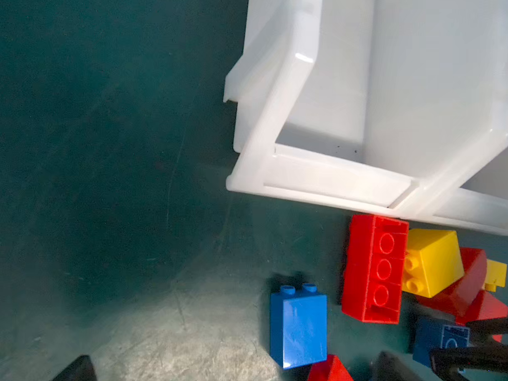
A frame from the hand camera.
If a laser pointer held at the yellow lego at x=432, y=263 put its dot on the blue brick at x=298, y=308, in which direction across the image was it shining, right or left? left
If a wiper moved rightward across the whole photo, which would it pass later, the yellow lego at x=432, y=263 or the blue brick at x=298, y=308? the yellow lego
